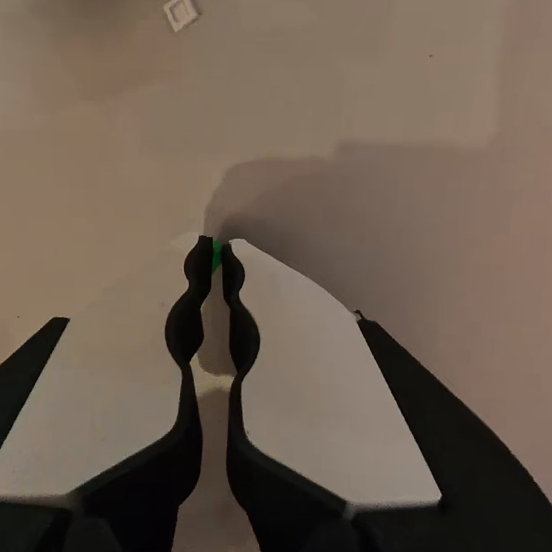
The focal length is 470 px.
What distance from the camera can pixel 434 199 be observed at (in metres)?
0.128

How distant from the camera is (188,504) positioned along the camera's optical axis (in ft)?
0.572

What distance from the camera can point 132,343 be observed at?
0.086 meters

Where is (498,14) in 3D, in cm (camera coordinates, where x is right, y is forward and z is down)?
(4.9, 11.5, -6.0)

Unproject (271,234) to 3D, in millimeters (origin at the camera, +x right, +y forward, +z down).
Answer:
(-2, 142, -12)

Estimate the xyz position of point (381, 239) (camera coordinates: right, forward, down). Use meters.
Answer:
(0.028, 0.134, -0.010)

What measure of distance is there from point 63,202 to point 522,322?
14.6 centimetres

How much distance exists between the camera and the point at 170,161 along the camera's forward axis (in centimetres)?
14.4

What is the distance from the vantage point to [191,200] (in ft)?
0.478

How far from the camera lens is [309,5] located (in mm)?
124

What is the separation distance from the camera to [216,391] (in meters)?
0.159

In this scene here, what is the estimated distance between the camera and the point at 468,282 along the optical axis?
0.428 feet

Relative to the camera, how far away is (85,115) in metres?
0.148
